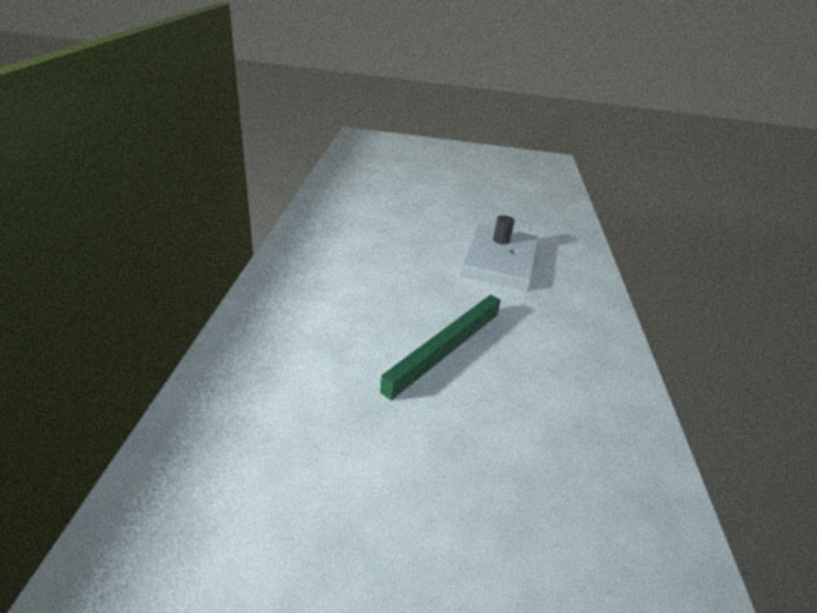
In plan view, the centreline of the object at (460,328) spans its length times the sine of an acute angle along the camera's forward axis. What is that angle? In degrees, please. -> 51 degrees.
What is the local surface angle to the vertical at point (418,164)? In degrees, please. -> 90 degrees.
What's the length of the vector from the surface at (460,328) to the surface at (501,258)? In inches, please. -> 7 in.
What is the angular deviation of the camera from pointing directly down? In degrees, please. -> 54 degrees.
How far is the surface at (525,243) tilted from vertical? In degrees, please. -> 90 degrees.
